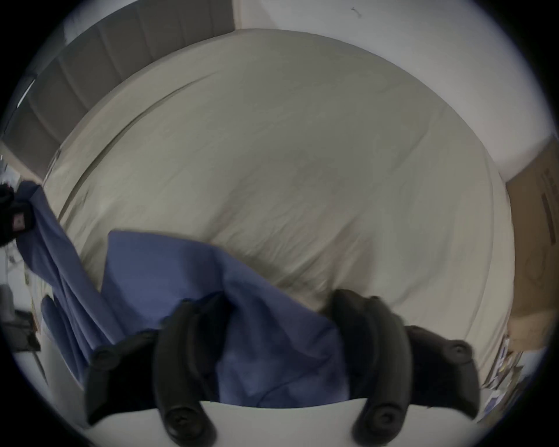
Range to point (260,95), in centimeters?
14.9 cm
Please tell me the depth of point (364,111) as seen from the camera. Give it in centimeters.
15.0 cm
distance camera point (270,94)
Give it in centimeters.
15.0 cm
